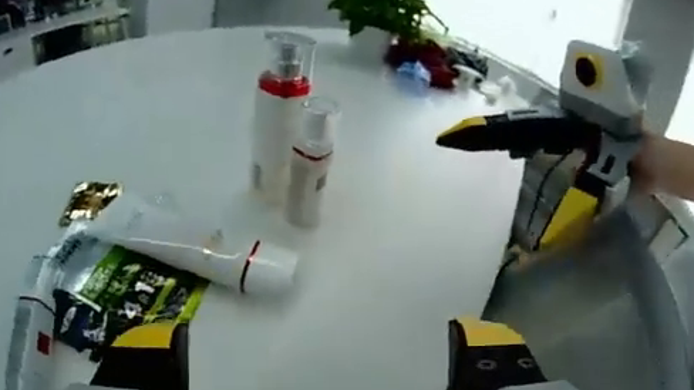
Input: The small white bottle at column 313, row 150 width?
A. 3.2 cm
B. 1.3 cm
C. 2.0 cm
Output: A. 3.2 cm
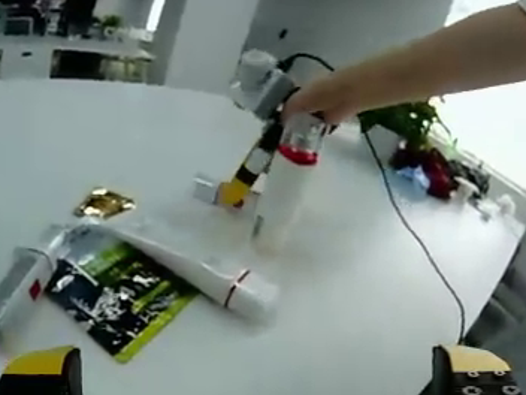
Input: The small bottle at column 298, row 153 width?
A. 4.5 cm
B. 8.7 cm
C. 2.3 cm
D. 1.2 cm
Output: A. 4.5 cm
